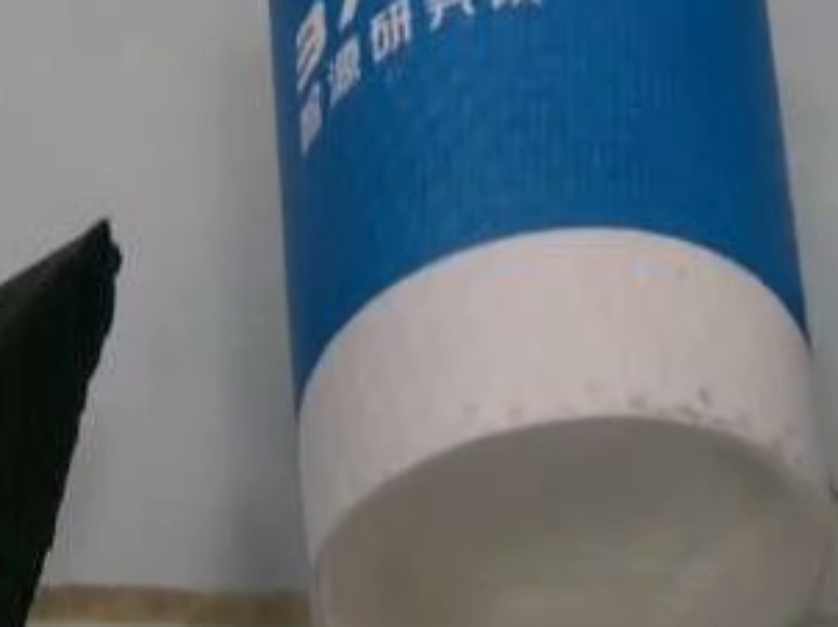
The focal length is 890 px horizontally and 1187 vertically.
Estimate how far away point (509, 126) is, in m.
0.090
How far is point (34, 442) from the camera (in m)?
0.095
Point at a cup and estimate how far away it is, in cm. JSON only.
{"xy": [534, 104], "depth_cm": 9.0}
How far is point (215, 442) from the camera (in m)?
0.141
